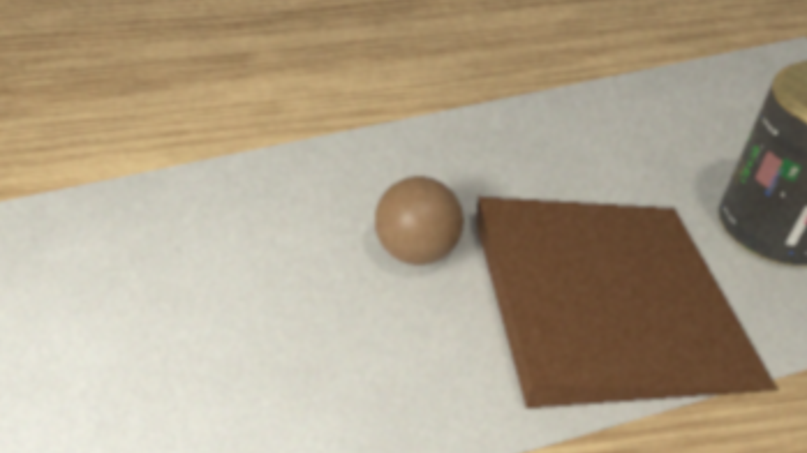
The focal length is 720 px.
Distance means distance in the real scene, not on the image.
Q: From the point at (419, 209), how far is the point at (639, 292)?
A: approx. 14.0 cm
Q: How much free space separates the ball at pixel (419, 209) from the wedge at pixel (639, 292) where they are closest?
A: approx. 1.4 cm
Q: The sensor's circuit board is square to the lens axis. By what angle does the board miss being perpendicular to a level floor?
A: approx. 46°
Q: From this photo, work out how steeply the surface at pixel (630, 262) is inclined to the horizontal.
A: approx. 10°
